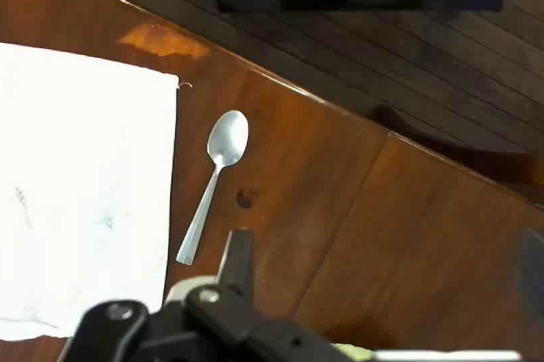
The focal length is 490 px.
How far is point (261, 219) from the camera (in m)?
0.482
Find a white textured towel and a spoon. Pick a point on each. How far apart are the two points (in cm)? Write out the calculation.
White textured towel: at (19, 134), depth ~ 44.5 cm
Spoon: at (228, 138), depth ~ 45.8 cm
Gap across the image ~ 18.6 cm
Depth gap = 45.8 - 44.5 = 1.3 cm
Total distance = sqrt(gap across the image**2 + depth gap**2) = sqrt(18.6**2 + 1.3**2) = 18.6 cm
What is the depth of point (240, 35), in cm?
119.5
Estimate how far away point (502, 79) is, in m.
1.250
